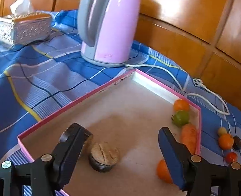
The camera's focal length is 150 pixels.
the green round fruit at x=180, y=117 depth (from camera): 257 mm
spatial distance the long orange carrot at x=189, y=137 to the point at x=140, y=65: 277 mm
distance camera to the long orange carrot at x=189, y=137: 215 mm
